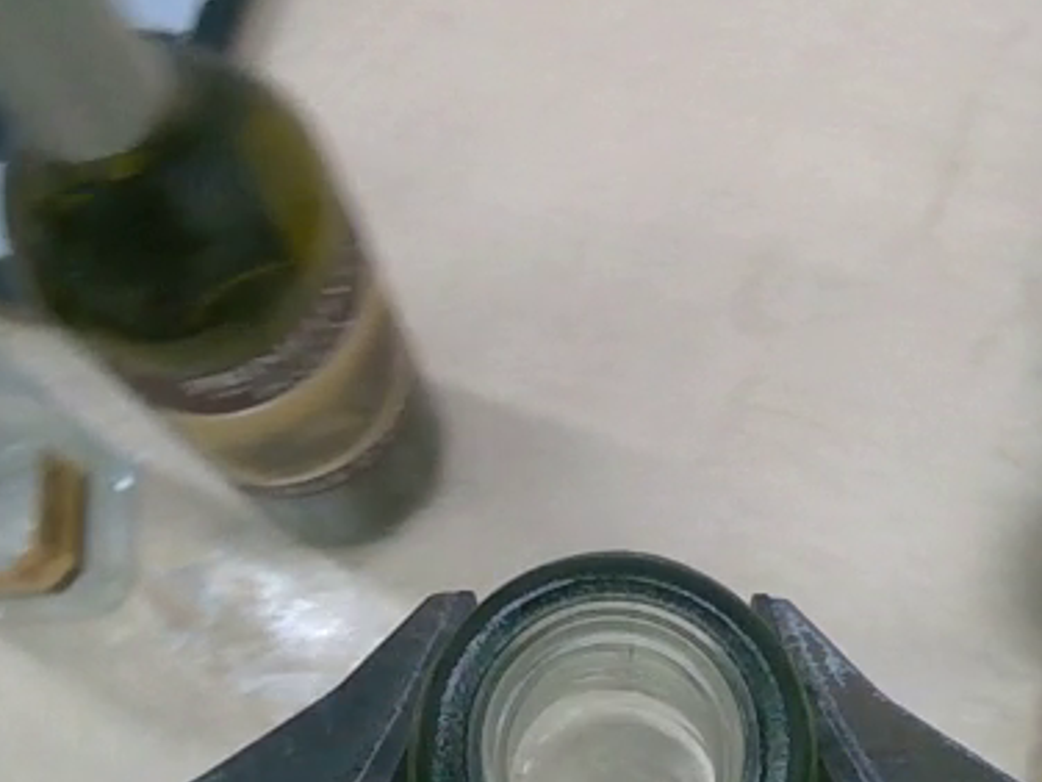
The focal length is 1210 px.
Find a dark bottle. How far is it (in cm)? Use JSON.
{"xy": [184, 239], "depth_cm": 24.3}
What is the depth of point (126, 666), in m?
0.419
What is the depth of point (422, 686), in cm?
11.0
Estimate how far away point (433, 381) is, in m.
0.450
